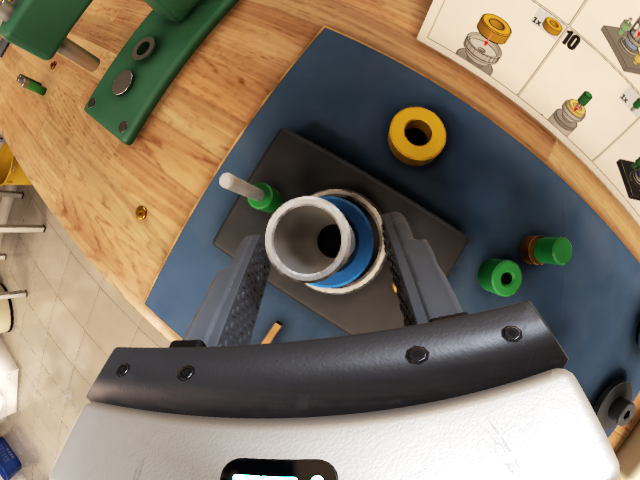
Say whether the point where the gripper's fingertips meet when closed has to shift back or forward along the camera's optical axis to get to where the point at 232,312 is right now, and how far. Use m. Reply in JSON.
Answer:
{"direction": "back", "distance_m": 0.049}

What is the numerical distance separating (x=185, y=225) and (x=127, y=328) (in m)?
1.330

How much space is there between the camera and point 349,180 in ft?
0.737

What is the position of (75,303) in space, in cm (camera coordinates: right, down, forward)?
(-131.7, 34.2, 129.7)

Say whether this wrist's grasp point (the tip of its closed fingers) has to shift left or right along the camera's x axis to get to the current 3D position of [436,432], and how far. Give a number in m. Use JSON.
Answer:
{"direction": "right", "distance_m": 0.017}

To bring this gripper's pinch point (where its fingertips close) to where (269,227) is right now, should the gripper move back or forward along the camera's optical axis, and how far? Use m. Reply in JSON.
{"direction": "back", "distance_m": 0.053}

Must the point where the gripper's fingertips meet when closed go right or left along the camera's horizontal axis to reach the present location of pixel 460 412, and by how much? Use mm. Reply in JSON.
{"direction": "right", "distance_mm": 21}

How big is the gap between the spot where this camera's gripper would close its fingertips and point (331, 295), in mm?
83

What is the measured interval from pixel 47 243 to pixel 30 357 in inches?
35.03

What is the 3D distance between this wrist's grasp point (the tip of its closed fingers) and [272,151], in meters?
0.112

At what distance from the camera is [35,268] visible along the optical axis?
1355mm

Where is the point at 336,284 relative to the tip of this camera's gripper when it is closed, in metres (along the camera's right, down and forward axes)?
(0.007, 0.022, 0.009)

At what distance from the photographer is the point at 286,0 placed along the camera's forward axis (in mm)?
268

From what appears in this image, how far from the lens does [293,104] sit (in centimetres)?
25.3

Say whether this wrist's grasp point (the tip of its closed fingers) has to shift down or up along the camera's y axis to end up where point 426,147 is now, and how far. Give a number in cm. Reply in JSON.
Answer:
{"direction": "up", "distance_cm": 7.1}

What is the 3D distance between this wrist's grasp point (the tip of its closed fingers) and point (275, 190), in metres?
0.081

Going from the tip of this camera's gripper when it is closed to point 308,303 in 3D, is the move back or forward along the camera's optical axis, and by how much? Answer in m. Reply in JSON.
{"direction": "forward", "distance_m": 0.075}

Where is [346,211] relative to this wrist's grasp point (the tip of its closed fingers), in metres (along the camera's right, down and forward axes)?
(0.012, -0.016, 0.009)

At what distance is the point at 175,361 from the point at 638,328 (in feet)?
1.339

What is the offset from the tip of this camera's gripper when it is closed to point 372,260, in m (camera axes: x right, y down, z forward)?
(0.034, 0.013, 0.057)
